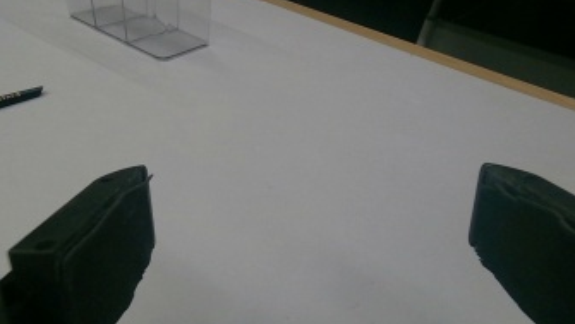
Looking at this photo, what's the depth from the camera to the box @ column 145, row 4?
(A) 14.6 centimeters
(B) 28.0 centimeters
(B)
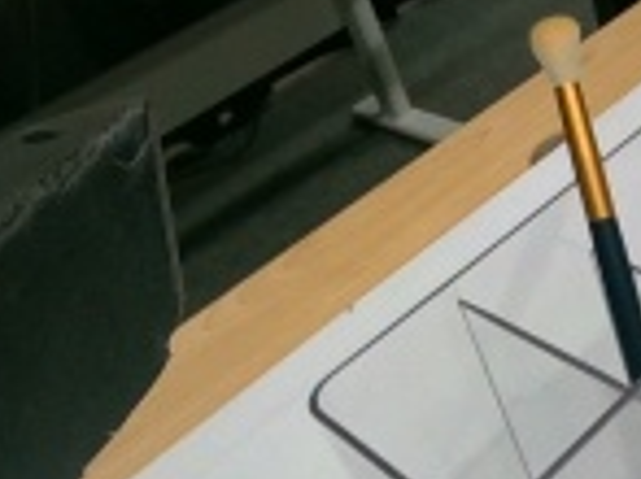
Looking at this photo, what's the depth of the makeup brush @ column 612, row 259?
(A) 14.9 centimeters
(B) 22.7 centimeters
(B)
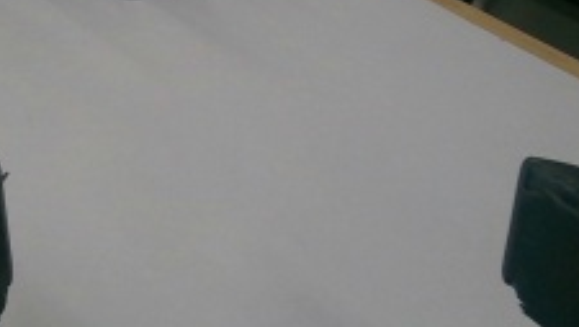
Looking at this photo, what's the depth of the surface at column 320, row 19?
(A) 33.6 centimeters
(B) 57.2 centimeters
(A)
